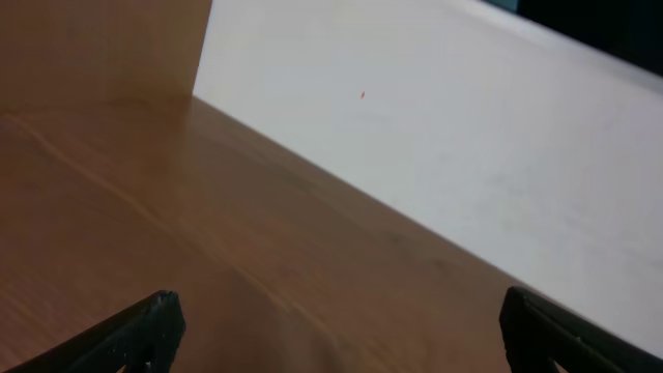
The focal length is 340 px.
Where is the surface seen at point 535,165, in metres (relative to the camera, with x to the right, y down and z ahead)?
(0.326, -0.036, 0.542)

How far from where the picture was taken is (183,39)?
0.64 meters

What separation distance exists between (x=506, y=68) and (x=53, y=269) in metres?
0.62

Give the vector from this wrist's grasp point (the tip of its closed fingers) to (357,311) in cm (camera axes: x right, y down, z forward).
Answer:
(2.9, 11.0, 29.6)

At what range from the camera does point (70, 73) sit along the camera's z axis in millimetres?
491

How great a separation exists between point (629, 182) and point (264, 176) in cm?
56.8

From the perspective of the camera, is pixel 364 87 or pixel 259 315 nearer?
pixel 259 315

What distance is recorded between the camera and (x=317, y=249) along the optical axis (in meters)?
0.46

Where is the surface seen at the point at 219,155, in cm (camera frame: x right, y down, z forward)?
(-19.6, -5.4, 57.2)

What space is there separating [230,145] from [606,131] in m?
0.61

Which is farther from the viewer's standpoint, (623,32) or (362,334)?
(623,32)

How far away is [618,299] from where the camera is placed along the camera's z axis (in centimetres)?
55.5

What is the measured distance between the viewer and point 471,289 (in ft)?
1.72

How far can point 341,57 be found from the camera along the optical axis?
60.4cm

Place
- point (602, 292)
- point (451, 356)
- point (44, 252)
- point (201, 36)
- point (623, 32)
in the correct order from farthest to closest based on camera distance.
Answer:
1. point (201, 36)
2. point (602, 292)
3. point (623, 32)
4. point (451, 356)
5. point (44, 252)

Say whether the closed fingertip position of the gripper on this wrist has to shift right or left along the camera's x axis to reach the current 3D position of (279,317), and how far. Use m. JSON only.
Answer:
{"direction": "left", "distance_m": 0.055}

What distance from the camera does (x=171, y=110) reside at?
644mm

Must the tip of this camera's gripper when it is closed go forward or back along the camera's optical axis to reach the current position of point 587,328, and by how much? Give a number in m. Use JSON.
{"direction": "back", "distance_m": 0.027}

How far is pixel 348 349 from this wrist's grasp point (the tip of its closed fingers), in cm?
28.0

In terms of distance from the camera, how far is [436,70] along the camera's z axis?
0.55 m

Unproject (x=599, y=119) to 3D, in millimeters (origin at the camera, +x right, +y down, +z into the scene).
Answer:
(393, -101, 493)

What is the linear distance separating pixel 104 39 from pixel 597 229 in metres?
0.83

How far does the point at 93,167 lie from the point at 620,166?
73.8 centimetres

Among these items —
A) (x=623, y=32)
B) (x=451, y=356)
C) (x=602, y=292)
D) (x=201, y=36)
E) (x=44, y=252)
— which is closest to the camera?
(x=44, y=252)

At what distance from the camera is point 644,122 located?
0.47m

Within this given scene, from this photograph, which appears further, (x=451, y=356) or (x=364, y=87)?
(x=364, y=87)

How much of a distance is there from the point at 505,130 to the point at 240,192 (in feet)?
1.41
